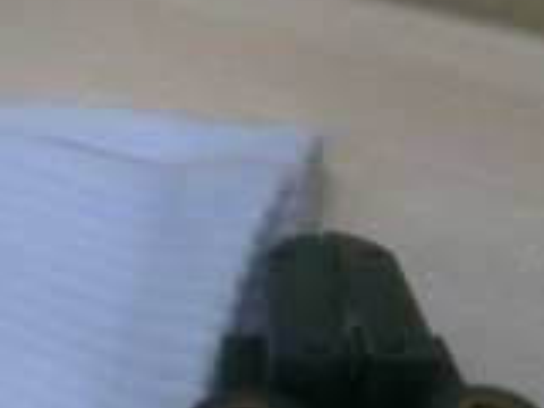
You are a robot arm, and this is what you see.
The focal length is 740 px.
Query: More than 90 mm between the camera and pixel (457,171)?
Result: yes
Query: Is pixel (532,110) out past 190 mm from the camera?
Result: no
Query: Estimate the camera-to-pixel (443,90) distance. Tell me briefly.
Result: About 126 mm from the camera.
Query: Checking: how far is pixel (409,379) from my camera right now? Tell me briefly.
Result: Close to 74 mm.
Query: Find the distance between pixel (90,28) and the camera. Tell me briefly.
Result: Pixel (90,28) sits about 139 mm away.
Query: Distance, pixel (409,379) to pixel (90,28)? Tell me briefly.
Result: Somewhere around 95 mm.
